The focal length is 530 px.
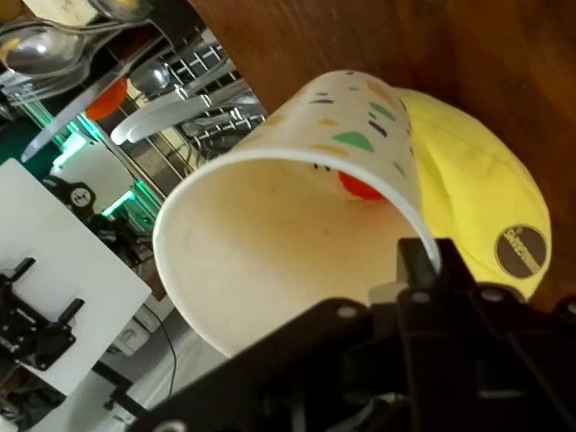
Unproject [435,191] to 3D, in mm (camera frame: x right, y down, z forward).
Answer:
(81, -13, 288)

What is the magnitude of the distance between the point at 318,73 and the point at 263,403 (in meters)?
0.287

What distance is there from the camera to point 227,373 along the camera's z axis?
102 mm

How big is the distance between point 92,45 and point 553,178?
413mm

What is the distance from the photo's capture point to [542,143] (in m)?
0.280

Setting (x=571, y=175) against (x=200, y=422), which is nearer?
(x=200, y=422)

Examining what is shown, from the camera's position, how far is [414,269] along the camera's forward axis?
0.145 meters

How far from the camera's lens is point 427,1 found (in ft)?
0.871

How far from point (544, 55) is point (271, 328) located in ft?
0.597

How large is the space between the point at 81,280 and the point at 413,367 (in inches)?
30.39

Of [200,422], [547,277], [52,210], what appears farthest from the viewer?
[52,210]

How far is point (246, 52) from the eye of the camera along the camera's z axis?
0.384 metres

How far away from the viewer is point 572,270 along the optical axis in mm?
336

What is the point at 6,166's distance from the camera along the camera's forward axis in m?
0.745

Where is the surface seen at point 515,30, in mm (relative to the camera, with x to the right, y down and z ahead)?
(109, -89, 247)

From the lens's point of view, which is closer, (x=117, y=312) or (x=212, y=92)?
(x=212, y=92)

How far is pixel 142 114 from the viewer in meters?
0.630
